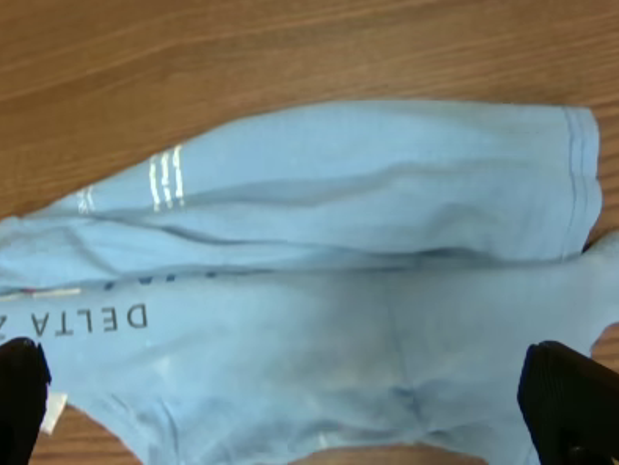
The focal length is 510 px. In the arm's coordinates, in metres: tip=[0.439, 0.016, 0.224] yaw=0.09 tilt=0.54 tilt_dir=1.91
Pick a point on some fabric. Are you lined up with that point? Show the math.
Fabric: at (285, 294)
Where the gripper would land: (337, 270)
Offset right in the image ≈ -0.034 m
Offset up in the image ≈ -0.016 m
Image right, in the arm's axes = (cos(yaw), sin(yaw)) = (cos(0.09), sin(0.09)) = (0.996, 0.090)
Image up, in the arm's axes = (-sin(yaw), cos(yaw)) = (-0.090, 0.996)
Move = offset right * image right + offset up * image up = -0.034 * (0.996, 0.090) + (-0.016) * (-0.090, 0.996) = (-0.032, -0.019) m
New position = tip + move = (0.439, 0.016) + (-0.032, -0.019) = (0.407, -0.003) m
Distance to move = sqrt((-0.032)^2 + (-0.019)^2) = 0.037 m
Lined up (within 0.02 m)? 0.037 >= 0.02, so no
